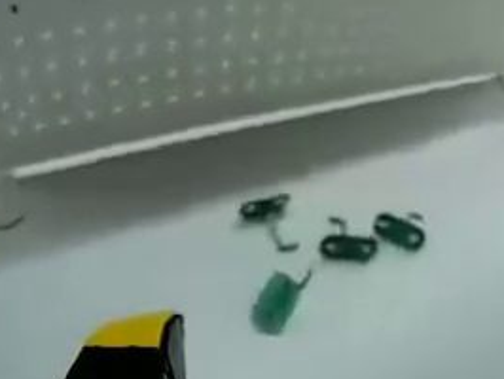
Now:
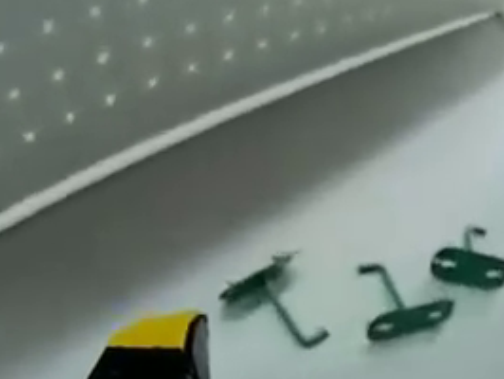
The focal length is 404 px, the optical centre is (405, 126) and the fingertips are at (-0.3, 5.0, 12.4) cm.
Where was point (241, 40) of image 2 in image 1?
[263, 75]
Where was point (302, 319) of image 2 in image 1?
[284, 235]
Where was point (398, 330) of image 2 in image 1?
[340, 253]
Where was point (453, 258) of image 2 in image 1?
[387, 221]
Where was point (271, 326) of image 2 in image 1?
[264, 236]
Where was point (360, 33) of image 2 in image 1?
[371, 77]
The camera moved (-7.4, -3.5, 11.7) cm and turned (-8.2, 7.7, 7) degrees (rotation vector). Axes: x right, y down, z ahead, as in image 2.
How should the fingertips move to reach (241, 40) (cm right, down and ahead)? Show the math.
Same point in image 1: (263, 75)
Lens distortion: too large to triangulate
Depth ~ 22.7 cm
Right of the camera ~ -10.0 cm
Down from the camera ~ -5.2 cm
From the fingertips = (right, down, depth) - fingertips = (-10.0, -5.2, 22.7) - (-0.3, 5.0, 12.4) = (-9.7, -10.2, 10.3) cm
If I closed now, would that point be between the fingertips? no
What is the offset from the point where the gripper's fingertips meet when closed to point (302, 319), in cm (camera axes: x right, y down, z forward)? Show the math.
Same point in image 1: (284, 235)
Lens distortion: too large to triangulate
Depth ~ 17.0 cm
Right of the camera ~ -4.9 cm
Down from the camera ~ 9.1 cm
From the fingertips = (right, down, depth) - fingertips = (-4.9, 9.1, 17.0) - (-0.3, 5.0, 12.4) = (-4.6, 4.1, 4.6) cm
If I closed now, would that point be between the fingertips? no
